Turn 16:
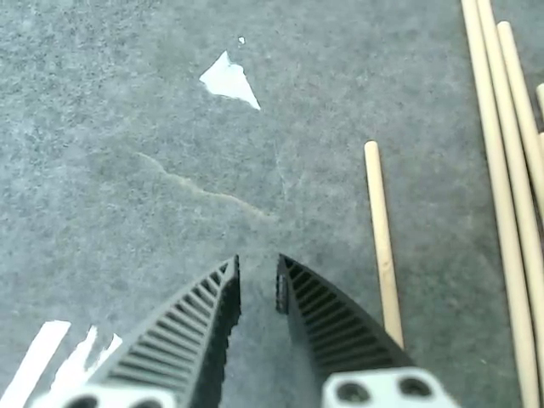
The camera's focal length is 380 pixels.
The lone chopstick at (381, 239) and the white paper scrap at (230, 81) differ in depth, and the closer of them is the lone chopstick.
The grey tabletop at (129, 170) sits 15.9 cm from the camera.
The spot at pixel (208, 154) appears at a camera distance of 16.0 cm.
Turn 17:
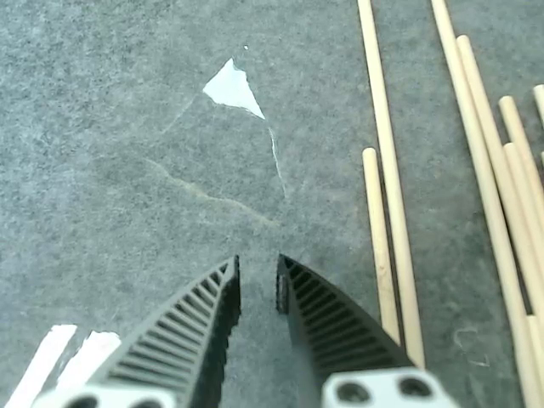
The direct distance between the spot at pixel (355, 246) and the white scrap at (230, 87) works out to 8.9 cm.
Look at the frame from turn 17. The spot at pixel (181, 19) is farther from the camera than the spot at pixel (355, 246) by 3.2 cm.
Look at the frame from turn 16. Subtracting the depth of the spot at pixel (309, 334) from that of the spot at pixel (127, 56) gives 8.1 cm.
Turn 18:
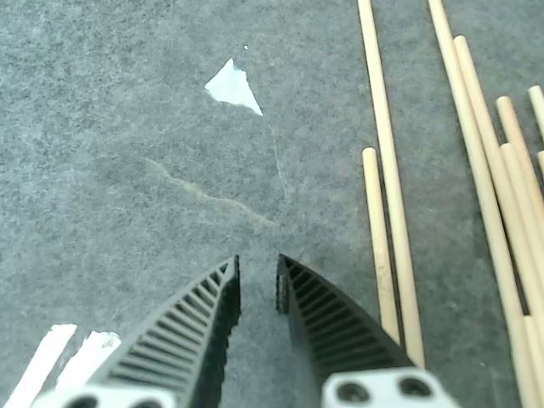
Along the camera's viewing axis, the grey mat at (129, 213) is 16.4 cm out.
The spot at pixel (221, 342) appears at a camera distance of 10.2 cm.
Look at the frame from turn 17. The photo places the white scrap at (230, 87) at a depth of 17.2 cm.
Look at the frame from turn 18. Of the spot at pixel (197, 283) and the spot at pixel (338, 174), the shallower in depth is the spot at pixel (197, 283).
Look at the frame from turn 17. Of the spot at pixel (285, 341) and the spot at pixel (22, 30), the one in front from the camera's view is the spot at pixel (285, 341).
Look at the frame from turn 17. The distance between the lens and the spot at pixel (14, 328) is 14.6 cm.
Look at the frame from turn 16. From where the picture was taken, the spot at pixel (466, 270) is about 14.4 cm away.
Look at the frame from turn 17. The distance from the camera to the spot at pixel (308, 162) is 16.1 cm.
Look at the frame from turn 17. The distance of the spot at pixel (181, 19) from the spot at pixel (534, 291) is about 18.8 cm.
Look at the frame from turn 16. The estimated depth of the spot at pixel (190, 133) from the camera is 16.2 cm.
